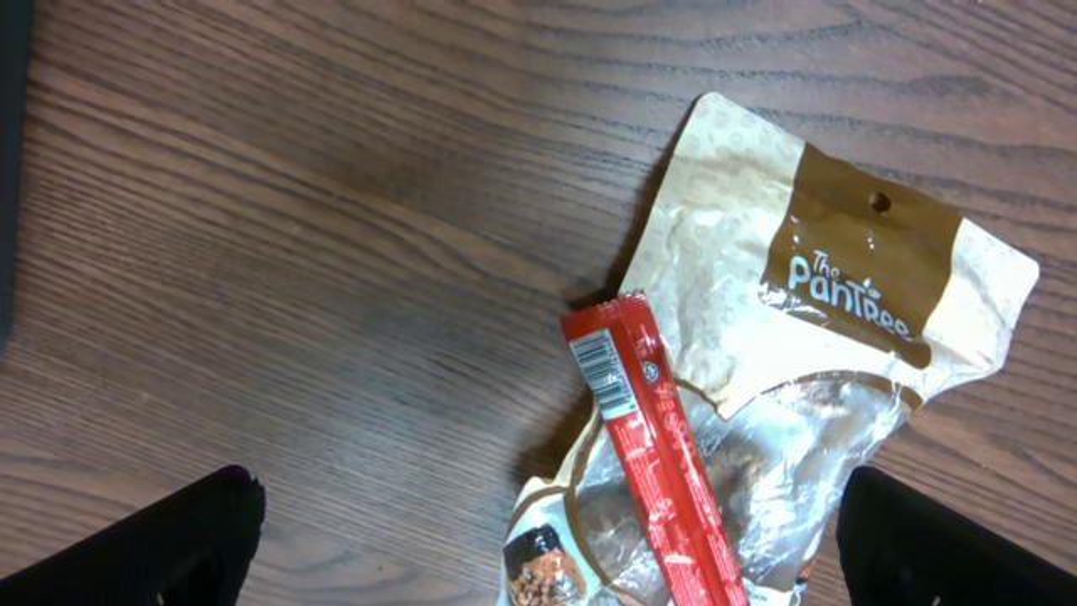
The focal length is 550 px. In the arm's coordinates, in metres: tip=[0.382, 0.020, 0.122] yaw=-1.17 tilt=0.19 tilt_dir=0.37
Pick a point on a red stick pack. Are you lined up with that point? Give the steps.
Red stick pack: at (611, 330)
Where the gripper would land: (537, 306)
Offset right in the picture ~ 0.027 m
Offset up in the picture ~ -0.005 m
Picture right, in the arm's axes = (cos(yaw), sin(yaw)) = (cos(-1.17), sin(-1.17)) = (0.390, -0.921)
Picture up, in the arm's axes = (-sin(yaw), cos(yaw)) = (0.921, 0.390)
Move = offset right * picture right + offset up * picture up = 0.027 * (0.390, -0.921) + (-0.005) * (0.921, 0.390) = (0.006, -0.027) m
Goal = tip + move = (0.382, 0.020) + (0.006, -0.027) = (0.388, -0.007) m
Distance to move = sqrt(0.006**2 + (-0.027)**2) = 0.028 m
Lined up (within 0.02 m)? 0.028 >= 0.02, so no
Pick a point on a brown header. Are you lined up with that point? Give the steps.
Brown header: at (862, 246)
Where the gripper would land: (537, 306)
Offset right in the picture ~ 0.116 m
Offset up in the picture ~ 0.027 m
Picture right, in the arm's axes = (cos(yaw), sin(yaw)) = (cos(-1.17), sin(-1.17)) = (0.390, -0.921)
Picture up, in the arm's axes = (-sin(yaw), cos(yaw)) = (0.921, 0.390)
Move = offset right * picture right + offset up * picture up = 0.116 * (0.390, -0.921) + 0.027 * (0.921, 0.390) = (0.070, -0.096) m
Goal = tip + move = (0.382, 0.020) + (0.070, -0.096) = (0.452, -0.076) m
Distance to move = sqrt(0.070**2 + (-0.096)**2) = 0.119 m
Lined up (within 0.02 m)? 0.119 >= 0.02, so no
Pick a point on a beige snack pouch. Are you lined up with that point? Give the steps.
Beige snack pouch: at (835, 295)
Where the gripper would land: (537, 306)
Offset right in the picture ~ 0.105 m
Offset up in the picture ~ 0.011 m
Picture right, in the arm's axes = (cos(yaw), sin(yaw)) = (cos(-1.17), sin(-1.17)) = (0.390, -0.921)
Picture up, in the arm's axes = (-sin(yaw), cos(yaw)) = (0.921, 0.390)
Move = offset right * picture right + offset up * picture up = 0.105 * (0.390, -0.921) + 0.011 * (0.921, 0.390) = (0.051, -0.092) m
Goal = tip + move = (0.382, 0.020) + (0.051, -0.092) = (0.433, -0.072) m
Distance to move = sqrt(0.051**2 + (-0.092)**2) = 0.105 m
Lined up (within 0.02 m)? 0.105 >= 0.02, so no
